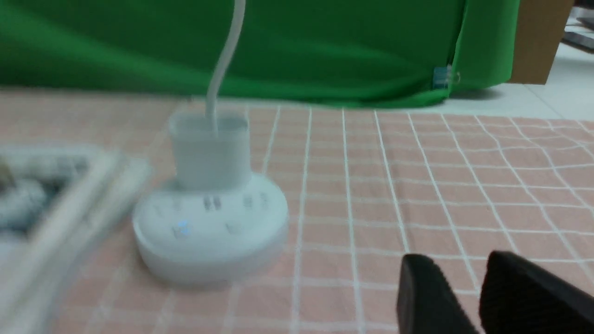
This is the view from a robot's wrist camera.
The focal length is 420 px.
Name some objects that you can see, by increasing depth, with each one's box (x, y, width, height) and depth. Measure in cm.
1. white round device: [133, 113, 155, 172]; 35.5 cm
2. green cloth: [0, 0, 520, 108]; 63.5 cm
3. brown cardboard box: [509, 0, 65, 84]; 67.4 cm

